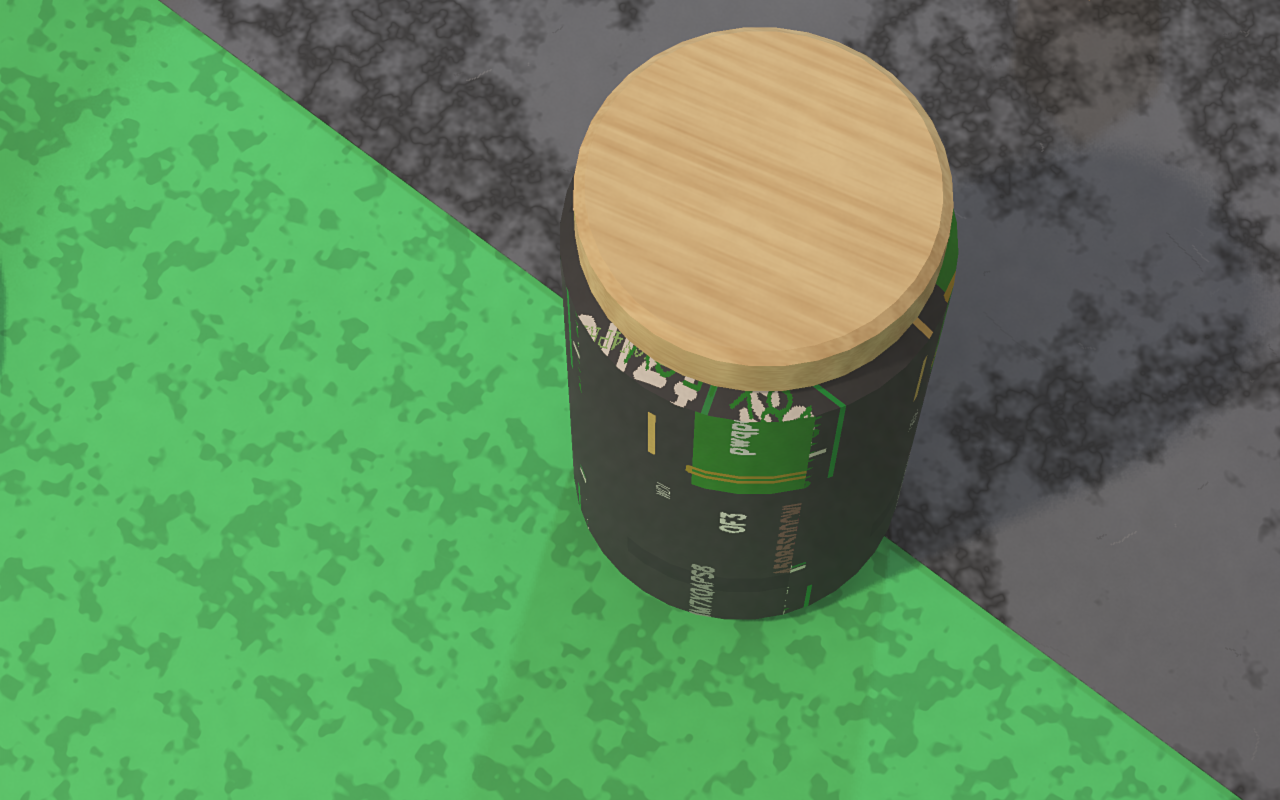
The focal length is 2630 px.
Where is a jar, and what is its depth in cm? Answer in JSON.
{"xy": [751, 316], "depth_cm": 44.9}
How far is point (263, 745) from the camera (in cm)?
56.3
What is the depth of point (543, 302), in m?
0.60
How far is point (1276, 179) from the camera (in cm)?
61.5
